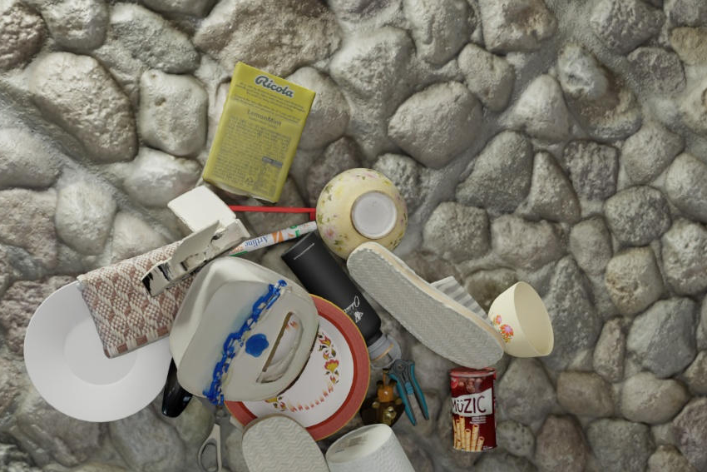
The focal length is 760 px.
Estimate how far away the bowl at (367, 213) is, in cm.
113.1
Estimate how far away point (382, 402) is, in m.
1.125
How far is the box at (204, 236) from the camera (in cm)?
100.6
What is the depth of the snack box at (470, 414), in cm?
117.9
